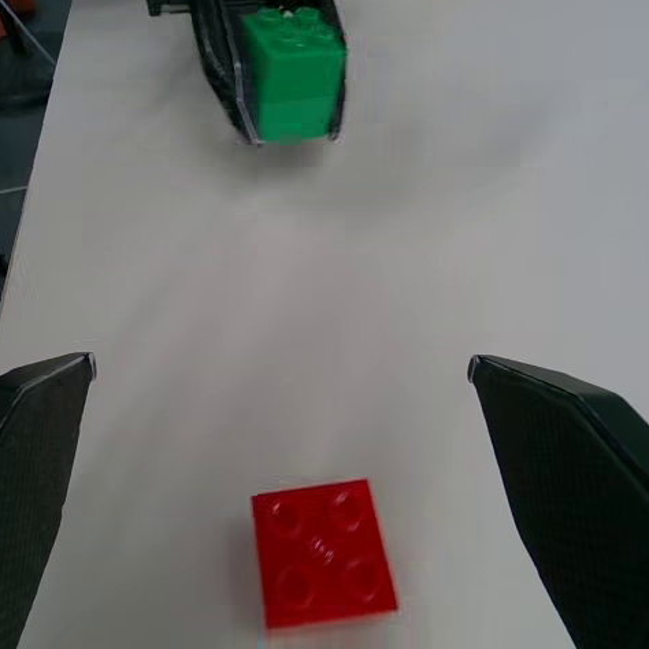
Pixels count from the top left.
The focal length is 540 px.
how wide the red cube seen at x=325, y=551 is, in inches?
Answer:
1 in
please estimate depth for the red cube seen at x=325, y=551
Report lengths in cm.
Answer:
13 cm
